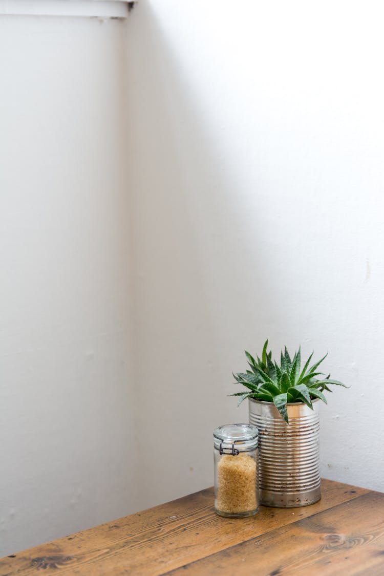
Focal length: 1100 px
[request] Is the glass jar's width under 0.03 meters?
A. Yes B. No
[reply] B
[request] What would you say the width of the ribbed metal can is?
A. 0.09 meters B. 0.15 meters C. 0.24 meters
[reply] A
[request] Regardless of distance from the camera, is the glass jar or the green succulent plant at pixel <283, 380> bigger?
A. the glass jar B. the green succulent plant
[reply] B
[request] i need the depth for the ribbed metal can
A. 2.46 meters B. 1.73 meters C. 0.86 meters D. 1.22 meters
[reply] B
